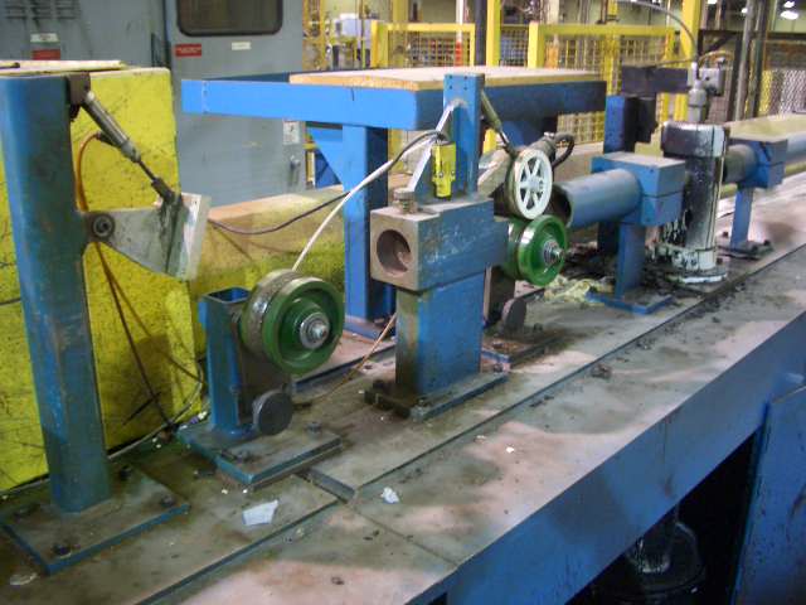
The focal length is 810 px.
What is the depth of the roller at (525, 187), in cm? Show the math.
Edge pixels: (528, 146), (528, 220)
Physical size ~ 19.7 cm
Apparent size = 220 - 146 = 74 px
Depth = focal length * physical size / apparent size = 810 * 19.7 / 74 = 215.6 cm
